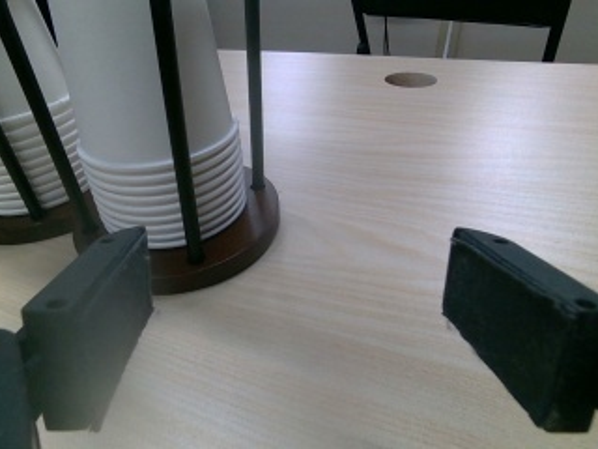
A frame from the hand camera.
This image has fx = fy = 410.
Prompt: Say the depth of the spot at (182,43).
Response: 14.7 centimetres or so.

Prompt: Let me know the depth of the spot at (169,191).
Response: About 16.6 centimetres.

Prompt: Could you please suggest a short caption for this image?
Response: Stacked white cups near a robot gripper

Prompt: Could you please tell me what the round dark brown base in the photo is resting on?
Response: A light wood-grain table

Prompt: Is the camera closer to the spot at (398,182) than to the holder near (212,249)?
Response: no

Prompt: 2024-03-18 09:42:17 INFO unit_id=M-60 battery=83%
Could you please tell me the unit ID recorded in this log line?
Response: The unit ID recorded in the log line is M-60.

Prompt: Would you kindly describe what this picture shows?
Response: Stacks of upside-down white cups stand in dark-framed holders on a light wood-grain table, with two black gripper fingers in the foreground.

